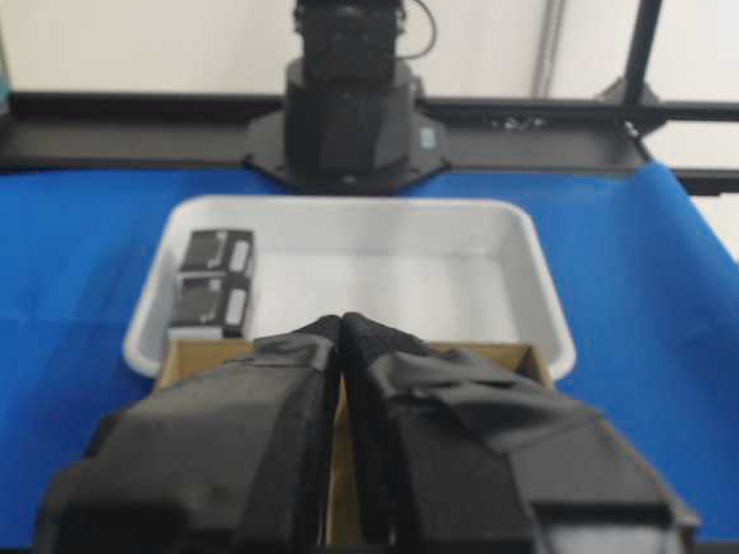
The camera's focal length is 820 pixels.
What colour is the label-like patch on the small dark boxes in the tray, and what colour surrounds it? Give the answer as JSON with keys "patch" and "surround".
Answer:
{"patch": "white", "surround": "black"}
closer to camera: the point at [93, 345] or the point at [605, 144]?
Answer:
point at [93, 345]
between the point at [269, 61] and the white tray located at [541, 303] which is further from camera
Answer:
point at [269, 61]
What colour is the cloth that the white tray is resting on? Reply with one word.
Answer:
Blue
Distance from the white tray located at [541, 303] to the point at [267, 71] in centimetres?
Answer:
110.3
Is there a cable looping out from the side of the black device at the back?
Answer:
Yes, a dark cable loops out from its right side.
